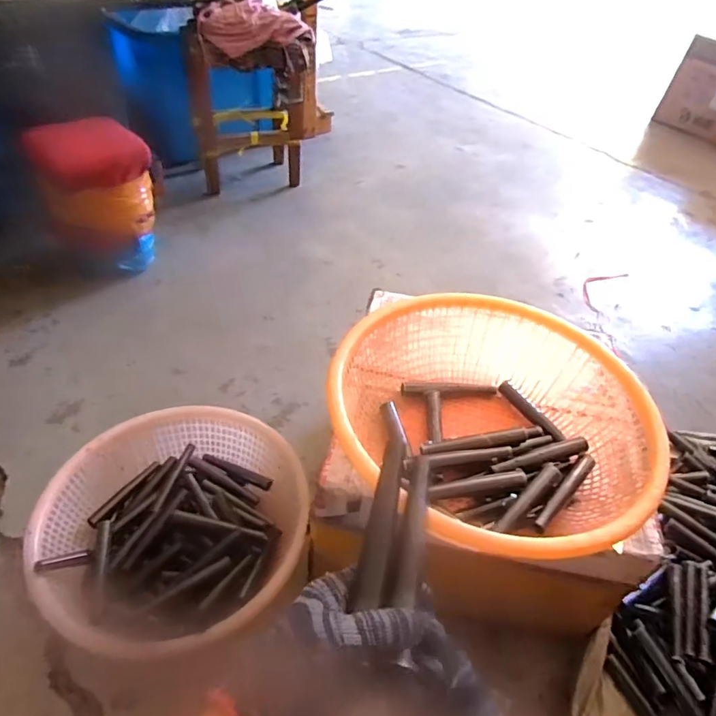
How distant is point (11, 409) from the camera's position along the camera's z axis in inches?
40.51

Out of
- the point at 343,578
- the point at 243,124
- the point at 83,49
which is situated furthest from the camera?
the point at 243,124

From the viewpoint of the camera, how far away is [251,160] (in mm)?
1769

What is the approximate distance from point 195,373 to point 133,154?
1.763 ft

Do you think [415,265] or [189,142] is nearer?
[415,265]

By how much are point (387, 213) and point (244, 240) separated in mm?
514

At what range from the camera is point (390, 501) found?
1.188 feet

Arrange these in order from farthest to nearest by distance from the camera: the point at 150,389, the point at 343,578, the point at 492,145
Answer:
the point at 492,145 > the point at 150,389 > the point at 343,578

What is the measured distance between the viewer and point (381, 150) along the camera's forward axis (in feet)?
6.901

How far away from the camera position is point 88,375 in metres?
1.130

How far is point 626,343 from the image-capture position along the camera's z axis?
133.1cm

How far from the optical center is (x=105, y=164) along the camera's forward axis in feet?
3.844

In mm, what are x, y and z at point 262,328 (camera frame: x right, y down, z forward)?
(-236, -74, 1258)

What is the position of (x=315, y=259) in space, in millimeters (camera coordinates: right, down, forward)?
(-125, -289, 1488)

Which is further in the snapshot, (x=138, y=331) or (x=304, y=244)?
(x=304, y=244)

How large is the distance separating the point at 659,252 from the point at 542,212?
435 millimetres

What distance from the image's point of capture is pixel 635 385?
64.8 cm

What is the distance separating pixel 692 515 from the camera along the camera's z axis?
925 millimetres

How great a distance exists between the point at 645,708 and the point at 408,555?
0.670 metres

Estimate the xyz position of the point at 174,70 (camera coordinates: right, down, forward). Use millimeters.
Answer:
(-588, -923, 1653)

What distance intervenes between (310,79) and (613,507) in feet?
6.050

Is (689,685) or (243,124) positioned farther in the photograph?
(243,124)

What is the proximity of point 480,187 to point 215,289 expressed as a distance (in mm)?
1171
